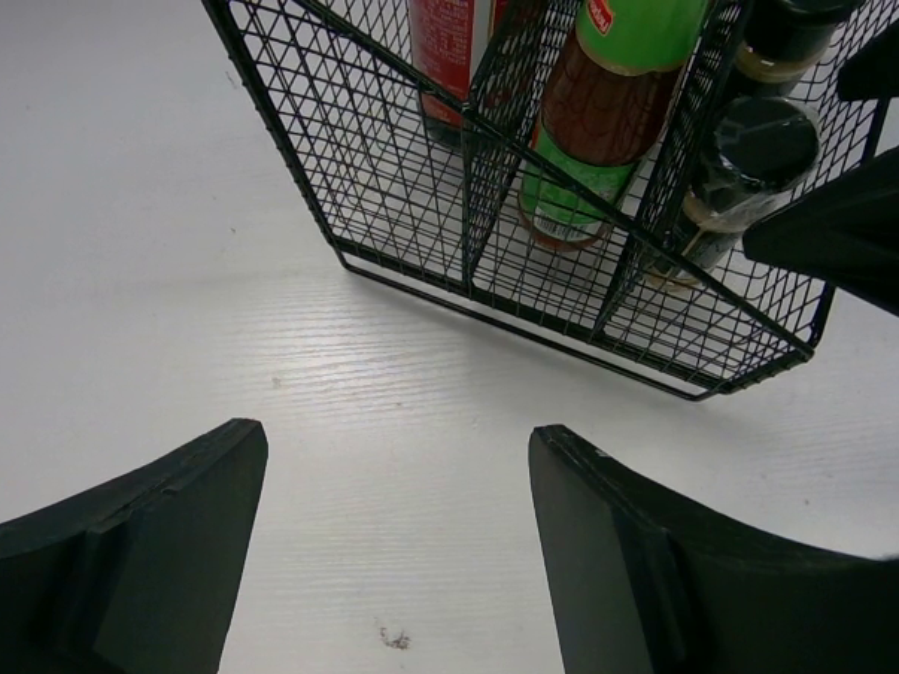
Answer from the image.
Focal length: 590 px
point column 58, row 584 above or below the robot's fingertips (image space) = below
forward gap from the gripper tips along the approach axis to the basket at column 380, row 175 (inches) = 9.8
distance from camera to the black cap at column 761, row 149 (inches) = 8.2
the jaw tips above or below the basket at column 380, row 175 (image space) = below
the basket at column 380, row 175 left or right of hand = left
